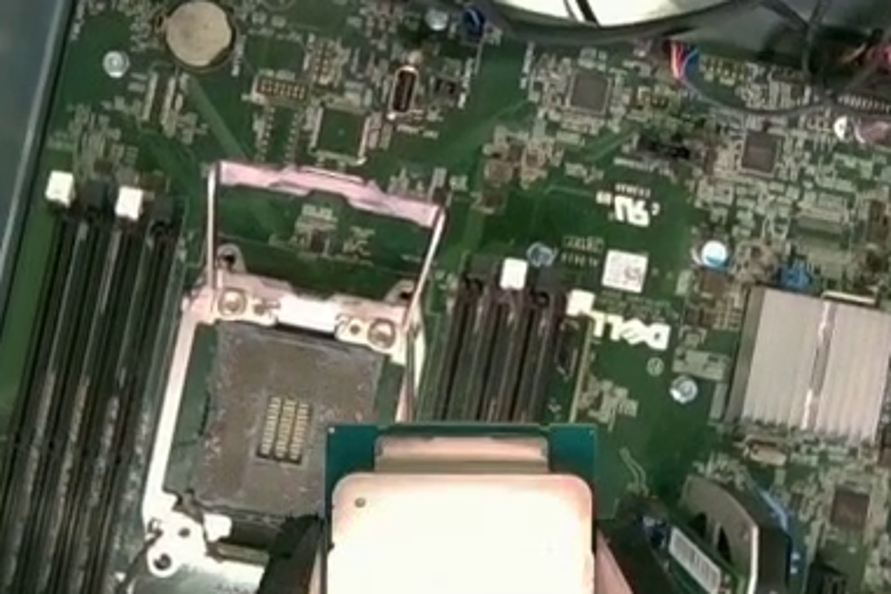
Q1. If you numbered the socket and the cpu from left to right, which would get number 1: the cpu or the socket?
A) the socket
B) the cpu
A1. A)

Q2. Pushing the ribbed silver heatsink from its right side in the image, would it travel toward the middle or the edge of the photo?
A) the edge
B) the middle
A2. B)

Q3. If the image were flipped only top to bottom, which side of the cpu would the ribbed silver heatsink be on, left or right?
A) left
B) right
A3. B)

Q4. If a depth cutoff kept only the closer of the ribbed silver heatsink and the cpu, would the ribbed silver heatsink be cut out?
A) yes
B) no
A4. A)

